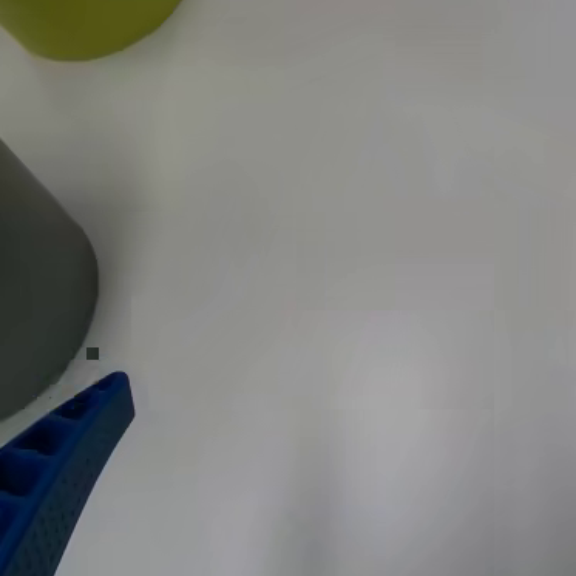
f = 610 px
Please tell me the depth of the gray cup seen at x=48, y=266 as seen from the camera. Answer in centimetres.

32.6 centimeters

